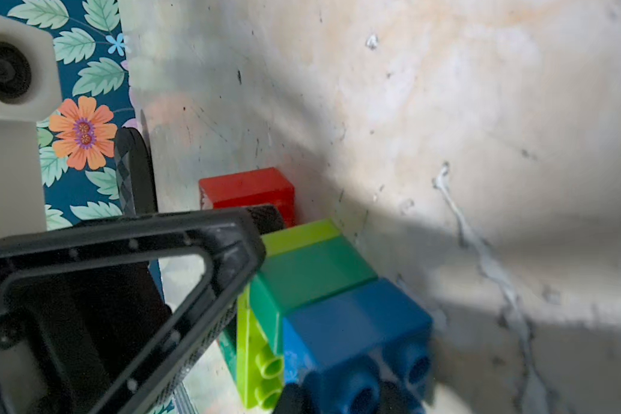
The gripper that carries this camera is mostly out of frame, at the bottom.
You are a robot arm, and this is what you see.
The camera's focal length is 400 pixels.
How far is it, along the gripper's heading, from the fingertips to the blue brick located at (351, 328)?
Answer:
0.007 m
